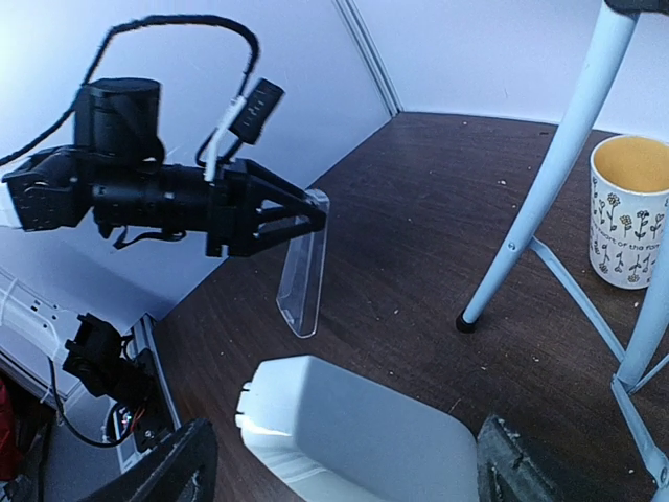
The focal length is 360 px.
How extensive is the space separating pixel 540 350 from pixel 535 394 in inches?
1.65

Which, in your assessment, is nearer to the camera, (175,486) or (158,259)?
(175,486)

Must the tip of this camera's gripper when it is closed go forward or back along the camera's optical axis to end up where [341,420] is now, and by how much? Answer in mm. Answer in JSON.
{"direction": "forward", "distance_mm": 36}

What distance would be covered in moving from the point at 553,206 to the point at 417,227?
0.592 feet

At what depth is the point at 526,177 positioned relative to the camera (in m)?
0.432

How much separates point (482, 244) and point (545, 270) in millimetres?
86

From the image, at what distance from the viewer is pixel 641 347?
0.488 feet

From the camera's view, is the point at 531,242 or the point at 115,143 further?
the point at 115,143

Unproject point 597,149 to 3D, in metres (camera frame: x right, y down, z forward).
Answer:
(0.221, -0.085, 0.241)

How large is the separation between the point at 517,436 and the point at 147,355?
1.924 ft

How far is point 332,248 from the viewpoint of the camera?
513 mm

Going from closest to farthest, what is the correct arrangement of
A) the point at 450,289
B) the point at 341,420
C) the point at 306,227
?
the point at 341,420 → the point at 306,227 → the point at 450,289

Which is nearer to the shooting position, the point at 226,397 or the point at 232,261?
the point at 226,397

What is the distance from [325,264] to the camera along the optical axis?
1.620 ft

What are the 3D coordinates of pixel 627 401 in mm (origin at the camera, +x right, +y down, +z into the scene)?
(167, 88, 145)

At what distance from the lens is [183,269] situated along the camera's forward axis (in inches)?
25.45

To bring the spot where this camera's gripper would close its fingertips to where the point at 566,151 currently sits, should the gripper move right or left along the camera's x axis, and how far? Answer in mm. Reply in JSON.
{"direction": "right", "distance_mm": 92}

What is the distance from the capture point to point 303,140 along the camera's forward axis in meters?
0.716

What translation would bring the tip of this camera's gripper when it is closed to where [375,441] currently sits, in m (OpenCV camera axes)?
(0.014, 0.028, 0.044)

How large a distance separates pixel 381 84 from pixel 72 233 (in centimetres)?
72.1

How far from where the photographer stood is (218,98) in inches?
23.26

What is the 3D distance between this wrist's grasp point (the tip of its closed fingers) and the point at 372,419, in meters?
0.054

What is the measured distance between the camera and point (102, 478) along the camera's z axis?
1.178 feet

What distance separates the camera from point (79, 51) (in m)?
0.417

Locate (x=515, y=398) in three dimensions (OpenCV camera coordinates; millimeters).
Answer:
(146, 125, 252)

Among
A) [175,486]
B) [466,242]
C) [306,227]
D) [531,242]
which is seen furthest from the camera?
[466,242]

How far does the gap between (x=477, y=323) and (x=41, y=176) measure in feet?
1.371
